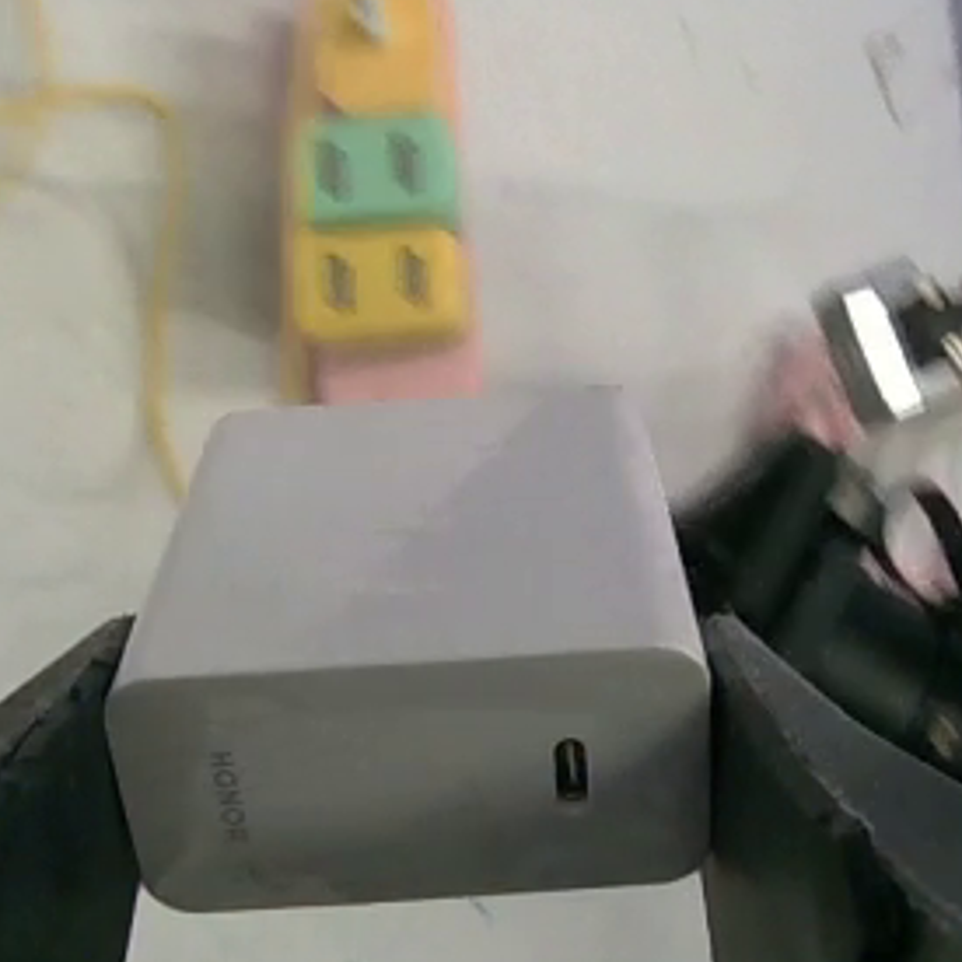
Question: Would a 0.026 meters slot accommodate the white charger plug near x=418, y=676 widthwise? Answer yes or no.
Answer: No.

